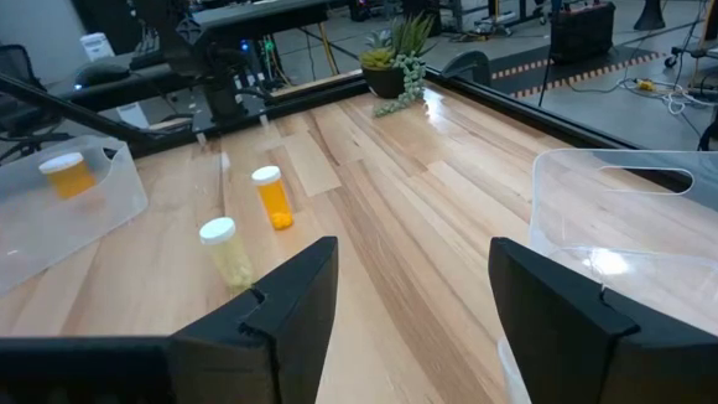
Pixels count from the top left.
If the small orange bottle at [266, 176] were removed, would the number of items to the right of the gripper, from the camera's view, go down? No
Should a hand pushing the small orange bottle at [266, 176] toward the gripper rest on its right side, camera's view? No
